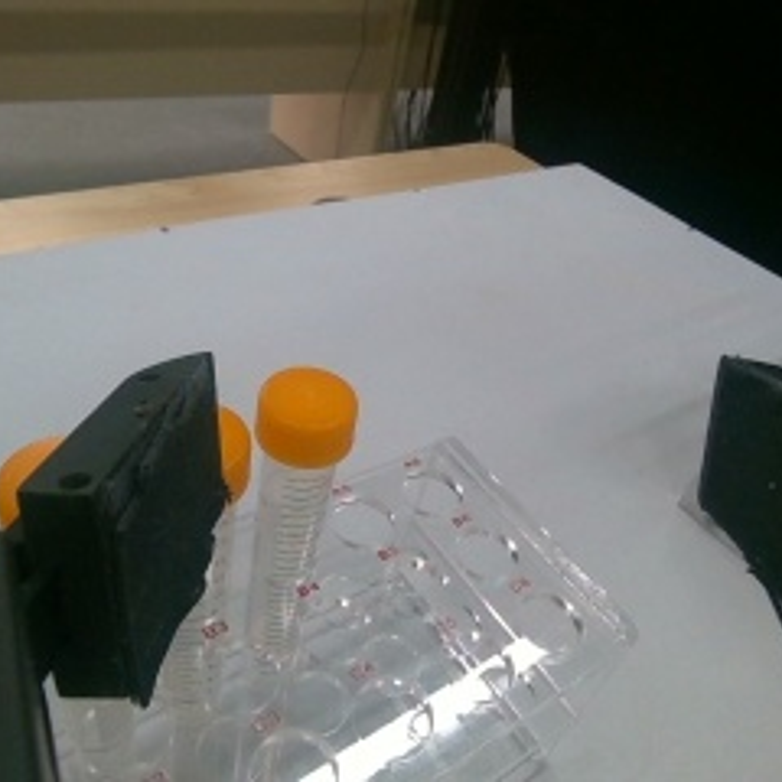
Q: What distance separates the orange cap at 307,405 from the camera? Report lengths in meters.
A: 0.146m
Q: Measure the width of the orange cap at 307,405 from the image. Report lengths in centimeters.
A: 1.9cm
